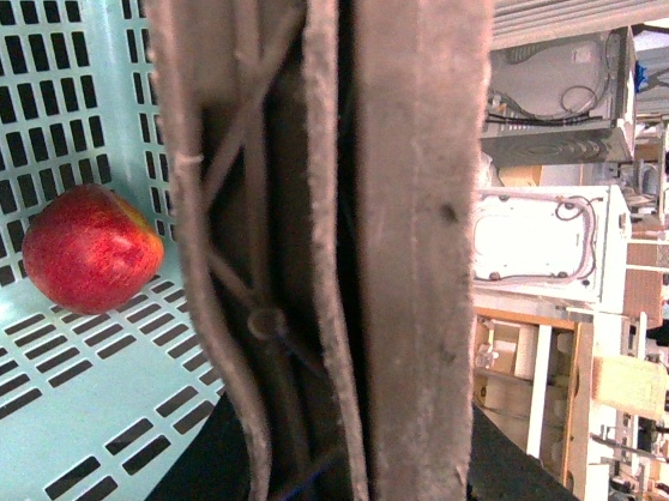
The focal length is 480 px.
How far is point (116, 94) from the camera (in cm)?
31.3
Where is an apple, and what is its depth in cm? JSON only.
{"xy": [91, 249], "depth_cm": 26.0}
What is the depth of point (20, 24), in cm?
26.5
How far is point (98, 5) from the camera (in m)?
0.29
